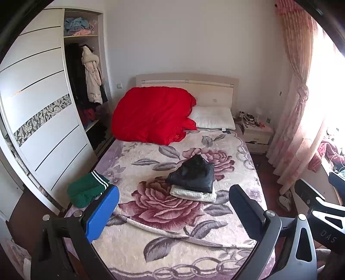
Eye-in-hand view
<question>I'd like to know the width of the red duvet located at x=150, y=114.
A) 7.3 cm
B) 15.5 cm
C) 70.6 cm
D) 33.1 cm</question>
<answer>C</answer>
<question>From the camera, how far is the red duvet located at x=150, y=114?
A) 108.4 cm
B) 1040.0 cm
C) 230.3 cm
D) 489.4 cm</question>
<answer>A</answer>
<question>Farther one, the folded black jacket located at x=193, y=175 or the open wardrobe located at x=85, y=85?
A) the open wardrobe
B) the folded black jacket</question>
<answer>A</answer>
